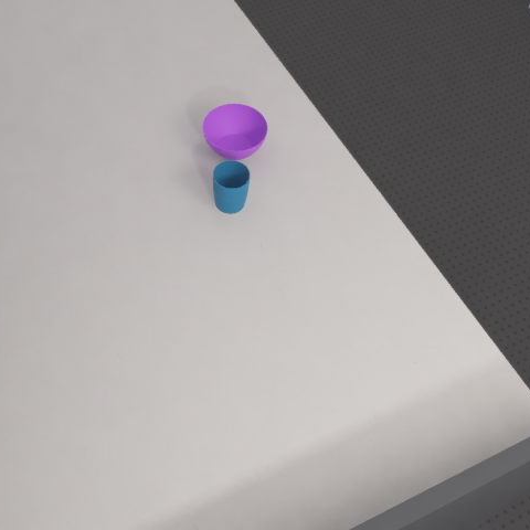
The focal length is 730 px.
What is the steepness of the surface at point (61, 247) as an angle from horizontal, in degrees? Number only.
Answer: 0
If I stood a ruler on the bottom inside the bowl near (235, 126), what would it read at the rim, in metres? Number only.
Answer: 0.045
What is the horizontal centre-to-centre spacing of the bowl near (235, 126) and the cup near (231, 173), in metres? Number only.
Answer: 0.104
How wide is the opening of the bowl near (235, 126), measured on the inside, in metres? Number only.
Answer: 0.098
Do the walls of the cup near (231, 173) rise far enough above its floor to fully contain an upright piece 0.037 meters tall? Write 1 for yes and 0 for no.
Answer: 1
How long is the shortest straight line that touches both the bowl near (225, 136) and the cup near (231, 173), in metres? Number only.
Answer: 0.027
